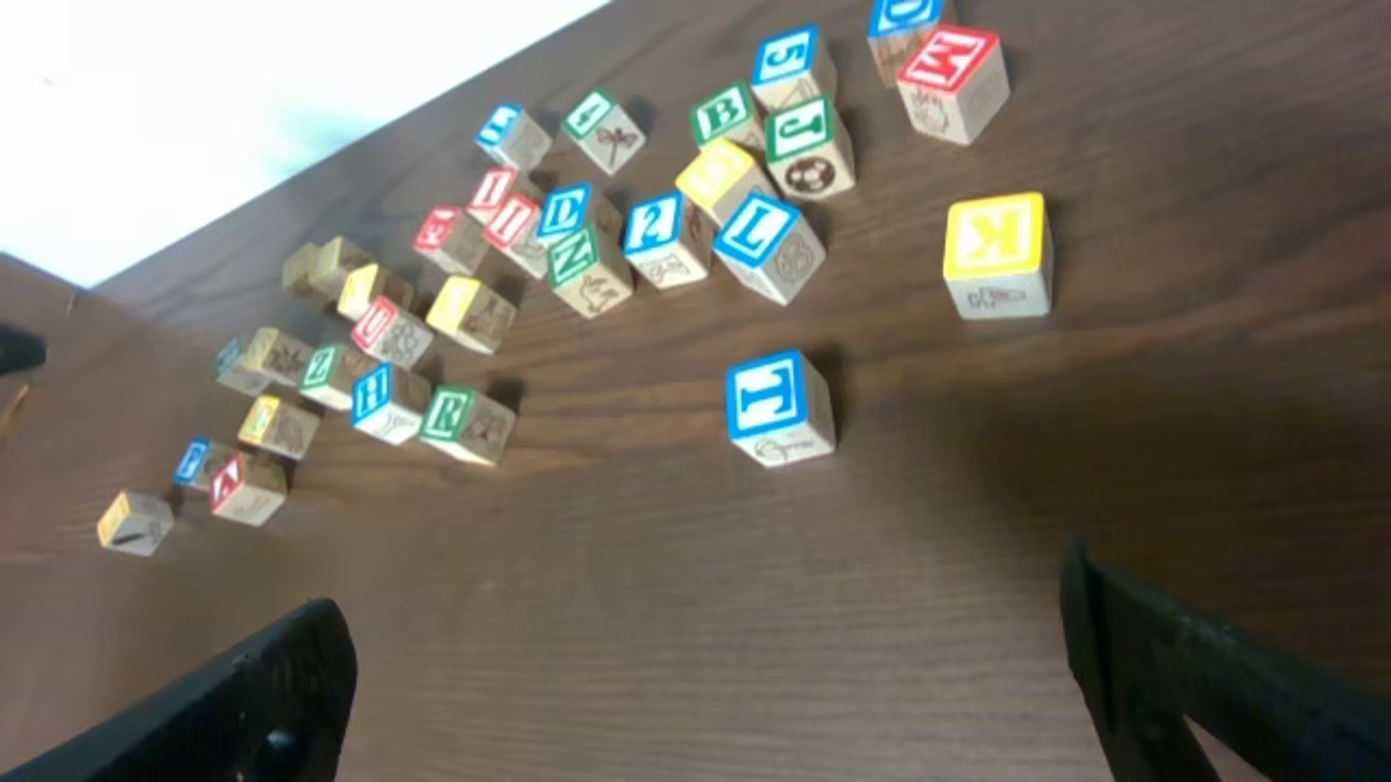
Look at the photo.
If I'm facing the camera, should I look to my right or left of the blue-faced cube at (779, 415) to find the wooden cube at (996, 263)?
left
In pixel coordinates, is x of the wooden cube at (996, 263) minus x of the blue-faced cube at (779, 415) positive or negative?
positive
